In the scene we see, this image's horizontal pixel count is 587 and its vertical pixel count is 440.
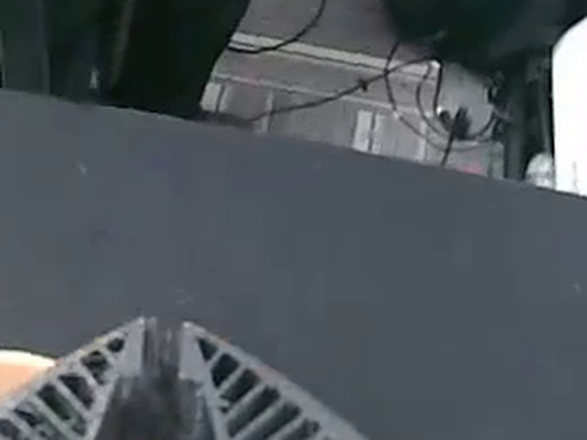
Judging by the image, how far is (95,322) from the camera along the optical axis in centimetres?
39.0

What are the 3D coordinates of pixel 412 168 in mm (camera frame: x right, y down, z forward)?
(56, -24, 446)

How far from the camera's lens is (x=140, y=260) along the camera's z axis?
0.406 m

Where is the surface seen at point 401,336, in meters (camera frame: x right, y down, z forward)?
(0.045, 0.049, 0.400)

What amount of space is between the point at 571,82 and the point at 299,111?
337 millimetres

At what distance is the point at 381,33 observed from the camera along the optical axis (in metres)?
1.303

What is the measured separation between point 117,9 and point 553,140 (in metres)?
0.601

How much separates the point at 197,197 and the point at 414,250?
3.98 inches

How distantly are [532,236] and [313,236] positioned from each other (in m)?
0.098

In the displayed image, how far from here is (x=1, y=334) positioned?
383 millimetres

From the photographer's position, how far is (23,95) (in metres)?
0.445

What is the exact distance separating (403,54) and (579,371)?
0.934m

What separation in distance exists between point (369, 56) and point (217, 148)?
87.1cm

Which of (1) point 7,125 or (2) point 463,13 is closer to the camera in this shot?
(1) point 7,125

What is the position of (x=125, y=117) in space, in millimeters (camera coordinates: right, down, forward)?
(-81, -50, 443)

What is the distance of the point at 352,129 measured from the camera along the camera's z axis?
1.208 metres

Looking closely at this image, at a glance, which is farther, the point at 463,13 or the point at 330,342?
the point at 463,13

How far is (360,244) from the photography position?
16.63 inches

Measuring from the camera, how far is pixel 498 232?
431mm

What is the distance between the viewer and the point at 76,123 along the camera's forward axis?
1.440 ft
